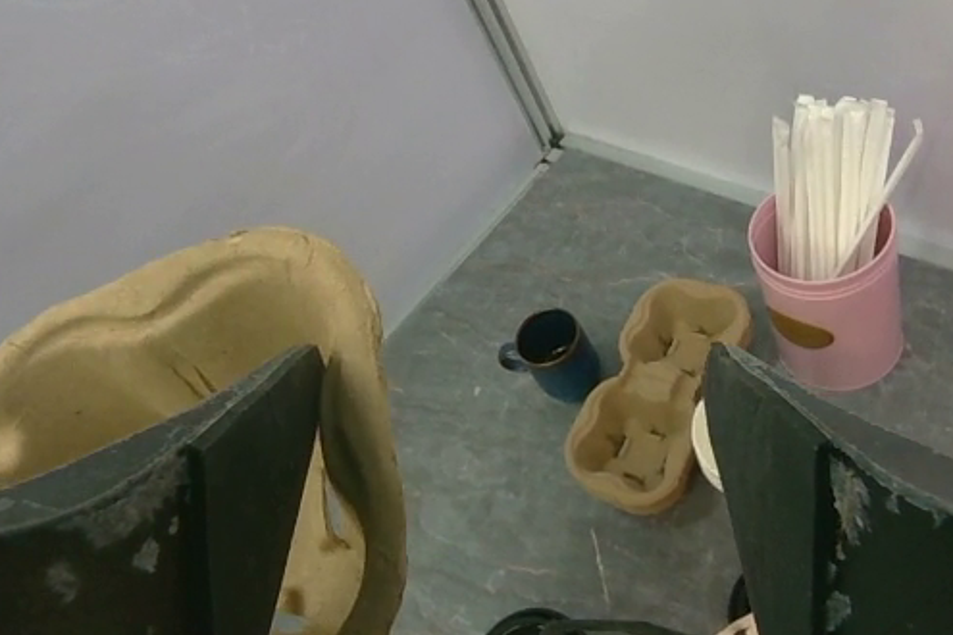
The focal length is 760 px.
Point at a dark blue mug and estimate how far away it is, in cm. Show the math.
Location: (549, 349)
Edge pixels: (537, 380), (580, 328)
Apparent size = √((580 − 537)² + (380 − 328)²) = 67 px
Real size ≈ 6.5 cm
Distance from the camera = focal length × real size ÷ apparent size = 760 × 6.5 ÷ 67 = 73.7 cm
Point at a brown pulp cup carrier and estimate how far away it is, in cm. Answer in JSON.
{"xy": [630, 441], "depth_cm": 65.2}
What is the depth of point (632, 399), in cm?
65.0
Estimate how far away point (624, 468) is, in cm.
63.6
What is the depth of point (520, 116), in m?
1.01
